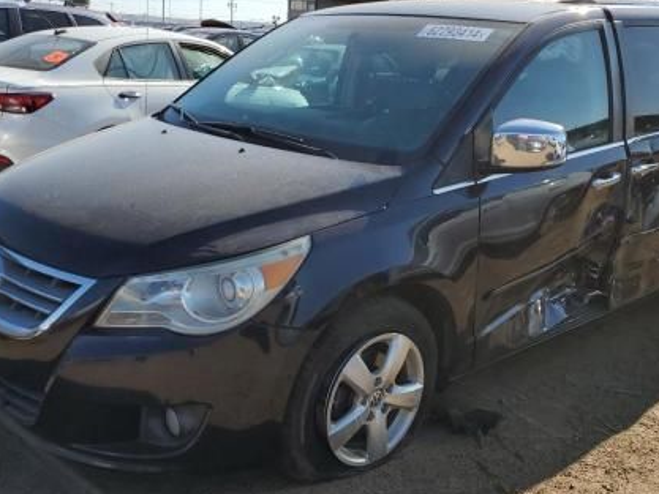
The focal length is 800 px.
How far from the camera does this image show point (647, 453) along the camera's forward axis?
10.8ft

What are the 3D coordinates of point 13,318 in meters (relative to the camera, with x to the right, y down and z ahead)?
(-1.02, 0.23, 2.62)

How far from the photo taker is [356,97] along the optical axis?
3434 mm

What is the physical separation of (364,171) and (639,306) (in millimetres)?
2911

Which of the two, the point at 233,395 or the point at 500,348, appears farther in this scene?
the point at 500,348

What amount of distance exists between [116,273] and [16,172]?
1075 mm

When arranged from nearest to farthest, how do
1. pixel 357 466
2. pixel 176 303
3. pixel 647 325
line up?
pixel 176 303 < pixel 357 466 < pixel 647 325

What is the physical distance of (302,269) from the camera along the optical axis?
8.34 feet

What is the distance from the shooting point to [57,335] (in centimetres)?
249

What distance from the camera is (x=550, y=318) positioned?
350 centimetres

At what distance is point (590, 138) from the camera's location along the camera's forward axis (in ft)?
11.7

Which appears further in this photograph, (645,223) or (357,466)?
(645,223)

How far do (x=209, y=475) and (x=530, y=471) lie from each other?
1286 millimetres

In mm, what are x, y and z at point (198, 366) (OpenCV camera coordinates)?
(-398, 365, 2439)

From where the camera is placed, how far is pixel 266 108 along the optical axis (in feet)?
11.8

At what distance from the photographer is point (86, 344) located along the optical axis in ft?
8.04

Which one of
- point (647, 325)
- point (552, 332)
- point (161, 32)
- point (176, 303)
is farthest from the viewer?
point (161, 32)

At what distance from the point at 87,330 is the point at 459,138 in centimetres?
150

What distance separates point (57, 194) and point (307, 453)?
1284 millimetres

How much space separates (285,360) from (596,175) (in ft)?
5.89

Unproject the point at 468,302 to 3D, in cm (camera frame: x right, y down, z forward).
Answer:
(54, 21, 306)

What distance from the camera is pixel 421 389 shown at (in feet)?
9.95

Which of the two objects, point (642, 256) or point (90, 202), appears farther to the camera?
point (642, 256)
